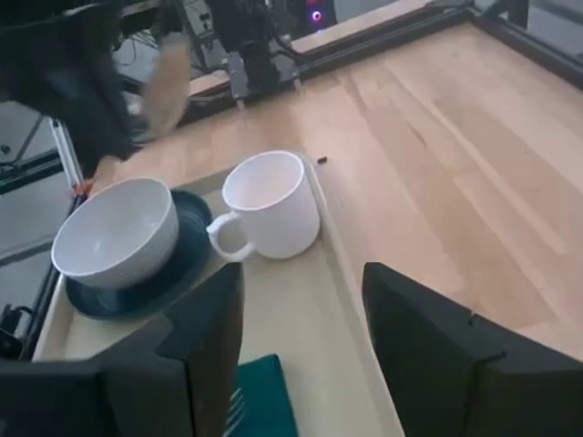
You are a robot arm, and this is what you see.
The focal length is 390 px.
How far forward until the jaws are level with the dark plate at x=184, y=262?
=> 0.310 meters
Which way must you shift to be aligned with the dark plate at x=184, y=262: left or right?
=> left
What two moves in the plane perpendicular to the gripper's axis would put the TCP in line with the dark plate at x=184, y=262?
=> 0.108 meters left / 0.155 meters down
